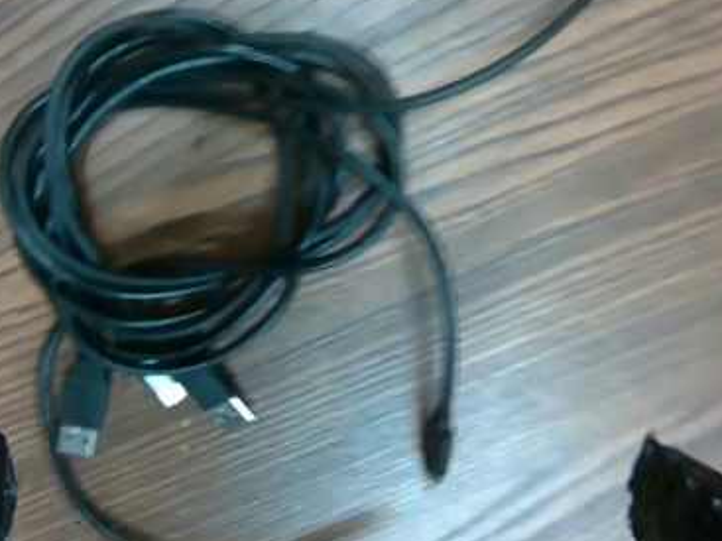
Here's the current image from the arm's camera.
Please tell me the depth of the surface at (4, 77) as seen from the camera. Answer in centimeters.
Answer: I'd say 20.5 centimeters.
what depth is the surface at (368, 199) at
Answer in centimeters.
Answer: 22.6 centimeters.
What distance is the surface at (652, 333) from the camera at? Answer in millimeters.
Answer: Close to 254 millimeters.
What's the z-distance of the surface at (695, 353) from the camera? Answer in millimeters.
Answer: About 258 millimeters from the camera.
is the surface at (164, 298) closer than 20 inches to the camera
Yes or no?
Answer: yes
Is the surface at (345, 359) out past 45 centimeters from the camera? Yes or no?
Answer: no
